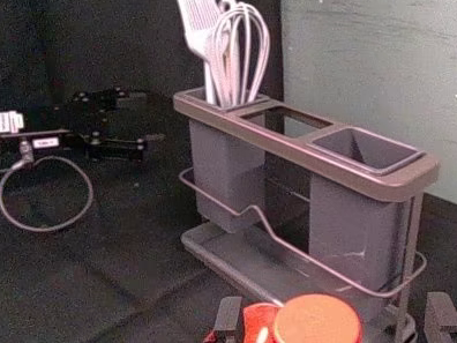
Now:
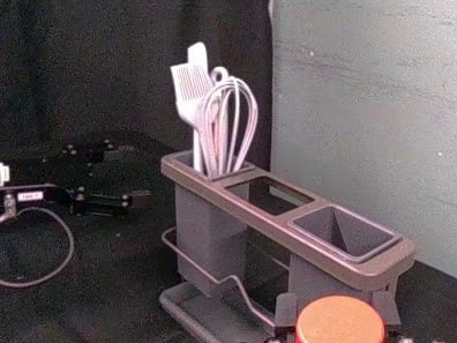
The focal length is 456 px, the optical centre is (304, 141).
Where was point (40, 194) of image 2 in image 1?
[56, 140]
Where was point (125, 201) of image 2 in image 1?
[140, 145]
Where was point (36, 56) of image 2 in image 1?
[41, 15]
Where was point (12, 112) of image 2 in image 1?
[22, 74]
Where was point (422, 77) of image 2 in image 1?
[437, 17]
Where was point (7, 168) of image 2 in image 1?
[20, 115]
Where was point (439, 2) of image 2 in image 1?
out of view
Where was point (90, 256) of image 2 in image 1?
[110, 205]
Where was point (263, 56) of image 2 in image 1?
[271, 6]
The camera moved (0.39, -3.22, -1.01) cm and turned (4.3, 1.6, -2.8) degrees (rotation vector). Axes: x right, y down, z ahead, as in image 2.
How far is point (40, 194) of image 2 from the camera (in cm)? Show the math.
Same point in image 1: (56, 140)
Lens distortion: small
With the camera's turn undone = (56, 140) rotated by (-4.3, -1.6, 2.8) degrees = (38, 162)
Disparity in y = 162 − 194 = -32 px
Pixels from centre = 162 − 141 = 21 px
Depth = (focal length × move down − pixels from centre × move ahead) ÷ disparity = (456 × (-3.22) − 21 × (-1.01)) ÷ (-32) = (-1468.32 − (-21.21)) ÷ (-32) = -1447.11 ÷ (-32) = 45.2 cm
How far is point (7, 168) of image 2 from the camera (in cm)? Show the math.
Same point in image 1: (20, 115)
Lens distortion: small
With the camera's turn undone = (20, 115) rotated by (-4.3, -1.6, 2.8) degrees = (4, 135)
Disparity in y = 135 − 168 = -33 px
Pixels from centre = 135 − 141 = -6 px
Depth = (focal length × move down − pixels from centre × move ahead) ÷ disparity = (456 × (-3.22) − (-6) × (-1.01)) ÷ (-33) = (-1468.32 − 6.06) ÷ (-33) = -1474.38 ÷ (-33) = 44.7 cm
